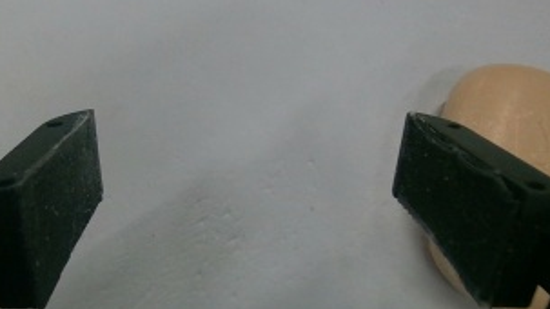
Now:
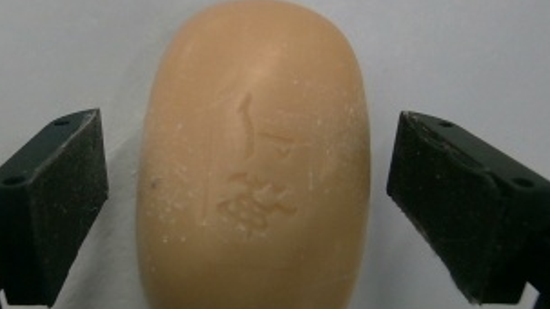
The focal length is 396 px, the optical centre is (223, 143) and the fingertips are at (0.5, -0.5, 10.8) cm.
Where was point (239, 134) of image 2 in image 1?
[539, 139]
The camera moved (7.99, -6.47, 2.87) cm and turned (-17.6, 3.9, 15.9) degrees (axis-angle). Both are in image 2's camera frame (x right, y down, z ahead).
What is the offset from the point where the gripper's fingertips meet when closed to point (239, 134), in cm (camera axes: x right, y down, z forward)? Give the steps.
Same point in image 1: (539, 139)
Lens distortion: small
Without the rotation = (539, 139) rotated by (17.6, -3.9, -15.9) degrees = (491, -70)
Parallax in x = 491 - 239 = 252 px
Pixels from centre = 491 - 223 = 268 px
Depth = (focal length × move right - pixels from centre × move ahead) / parallax = (396 × 7.99 - 268 × 2.87) / 252 = (3164.04 - 769.16) / 252 = 2394.88 / 252 = 9.5 cm
Right of the camera = (x - centre x) × depth / focal length = (239 - 223) × 9.5 / 396 = 0.4 cm
Down from the camera = (y - centre y) × depth / focal length = (134 - 143) × 9.5 / 396 = -0.2 cm
Offset = (right, down, depth) - fingertips = (0.4, -0.2, 9.5) - (0.5, -0.5, 10.8) = (-0.1, 0.3, -1.3) cm
Between the fingers? yes
